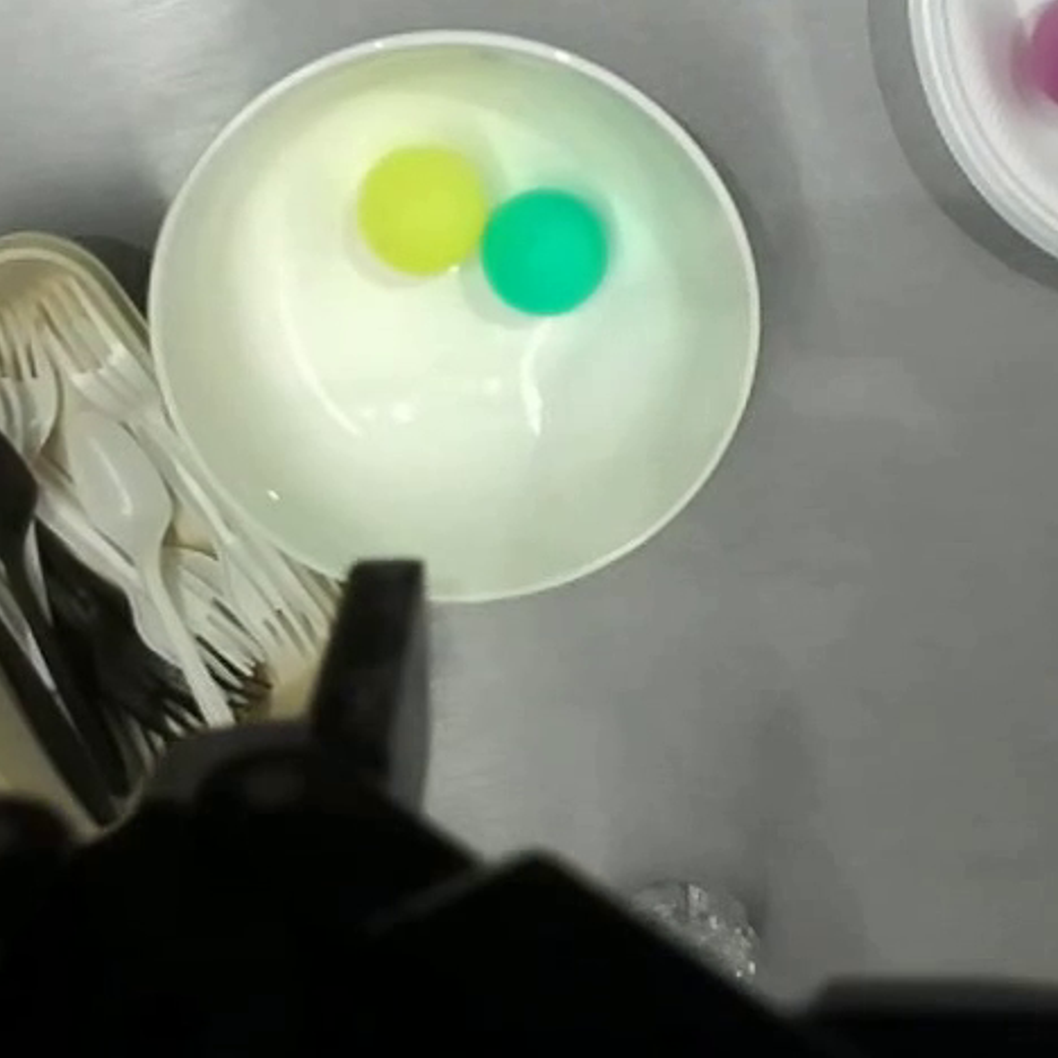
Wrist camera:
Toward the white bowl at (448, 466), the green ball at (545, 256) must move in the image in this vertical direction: down.
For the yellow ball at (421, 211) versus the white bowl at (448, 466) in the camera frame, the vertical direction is up.
